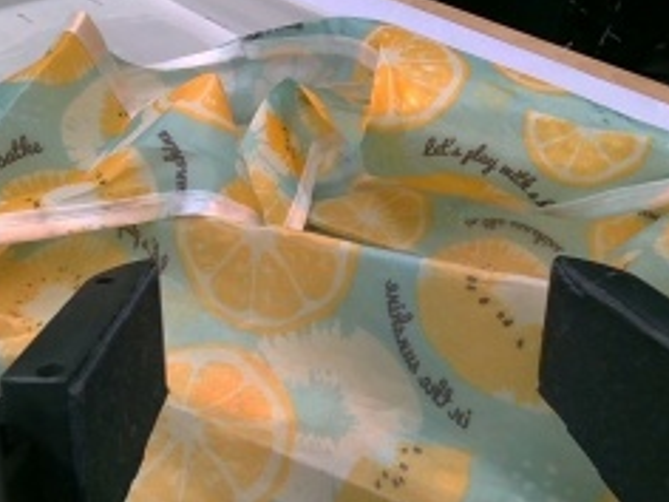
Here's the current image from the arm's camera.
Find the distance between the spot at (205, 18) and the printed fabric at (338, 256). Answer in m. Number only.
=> 0.43
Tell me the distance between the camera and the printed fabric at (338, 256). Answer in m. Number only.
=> 0.14
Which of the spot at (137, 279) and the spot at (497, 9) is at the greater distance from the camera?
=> spot at (497, 9)
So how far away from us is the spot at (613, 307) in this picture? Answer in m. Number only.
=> 0.08
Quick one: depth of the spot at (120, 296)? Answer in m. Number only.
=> 0.09
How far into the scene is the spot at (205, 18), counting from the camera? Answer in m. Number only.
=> 0.50
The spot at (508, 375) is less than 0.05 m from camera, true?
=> No.
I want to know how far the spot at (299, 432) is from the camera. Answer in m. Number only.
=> 0.13
